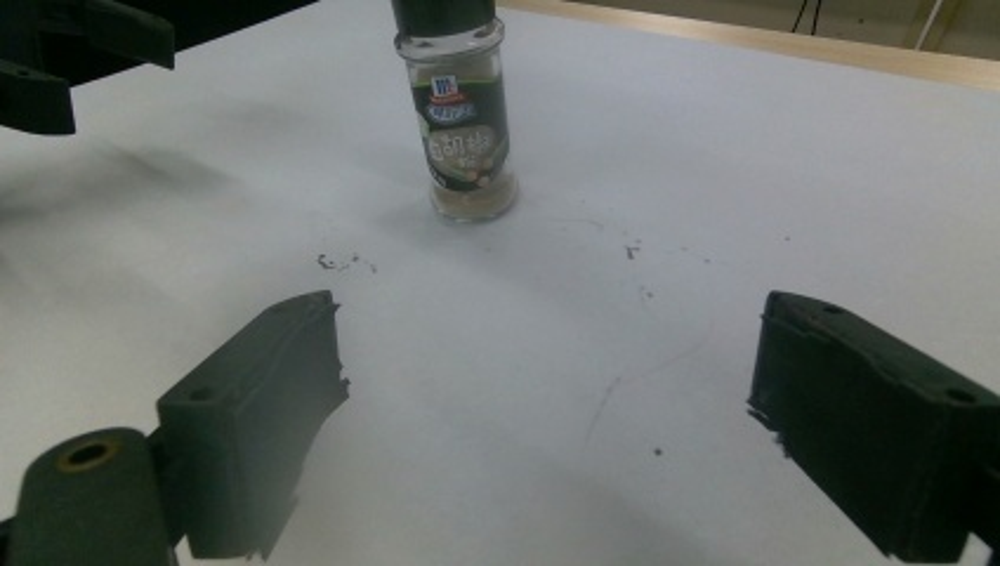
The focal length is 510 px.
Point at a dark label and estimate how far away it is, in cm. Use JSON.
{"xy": [461, 104], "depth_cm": 19.6}
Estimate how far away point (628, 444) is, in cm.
15.0
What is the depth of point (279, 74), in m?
0.394
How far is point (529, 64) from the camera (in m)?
0.360
